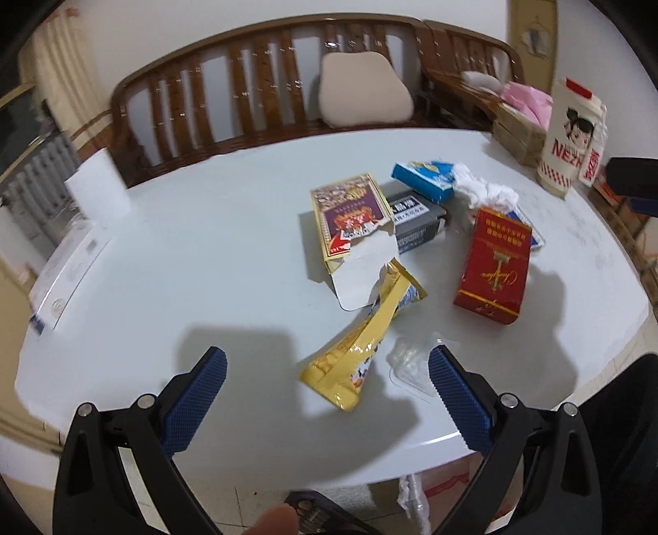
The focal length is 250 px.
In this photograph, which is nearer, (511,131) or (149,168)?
(511,131)

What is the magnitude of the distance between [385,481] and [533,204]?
0.366m

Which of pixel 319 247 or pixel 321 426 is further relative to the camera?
pixel 319 247

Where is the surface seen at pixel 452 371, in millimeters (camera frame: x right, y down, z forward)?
(50, 38, 87)

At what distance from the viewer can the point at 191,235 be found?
0.888ft

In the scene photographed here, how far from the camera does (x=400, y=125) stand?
95.0 centimetres

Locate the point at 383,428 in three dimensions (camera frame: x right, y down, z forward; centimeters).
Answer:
(3.7, 9.9, 14.1)

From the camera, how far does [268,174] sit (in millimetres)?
331

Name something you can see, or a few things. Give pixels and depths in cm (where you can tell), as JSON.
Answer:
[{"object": "white table", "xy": [206, 255], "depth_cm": 24.7}, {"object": "purple-and-gold box", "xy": [350, 214], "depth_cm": 19.2}, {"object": "beige cushion", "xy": [366, 89], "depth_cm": 84.0}, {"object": "grey box", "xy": [415, 222], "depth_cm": 21.1}, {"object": "clear plastic scrap", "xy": [411, 366]}, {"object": "blue pack", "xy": [424, 177], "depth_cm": 22.3}]

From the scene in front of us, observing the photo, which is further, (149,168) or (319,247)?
(149,168)

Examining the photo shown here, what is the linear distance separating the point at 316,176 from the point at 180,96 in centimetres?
116.3

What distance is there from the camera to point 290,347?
7.14 inches

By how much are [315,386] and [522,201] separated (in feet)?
1.131

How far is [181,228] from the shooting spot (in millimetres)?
282

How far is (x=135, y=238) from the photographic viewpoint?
0.289 metres

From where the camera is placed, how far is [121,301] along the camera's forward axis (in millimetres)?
221

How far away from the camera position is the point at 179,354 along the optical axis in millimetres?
182

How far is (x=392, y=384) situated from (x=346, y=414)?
3.7 centimetres
